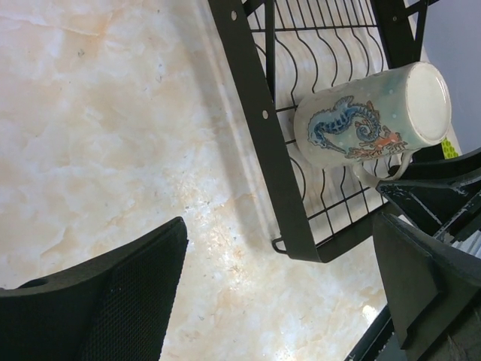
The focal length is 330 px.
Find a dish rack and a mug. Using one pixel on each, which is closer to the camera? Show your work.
Dish rack: at (304, 45), depth ~ 42.6 cm
Mug: at (377, 116), depth ~ 28.7 cm
Compare the depths: 28.7 < 42.6
Answer: mug
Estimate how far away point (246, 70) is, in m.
0.308
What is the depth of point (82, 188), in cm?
26.5
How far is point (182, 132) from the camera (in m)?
0.319
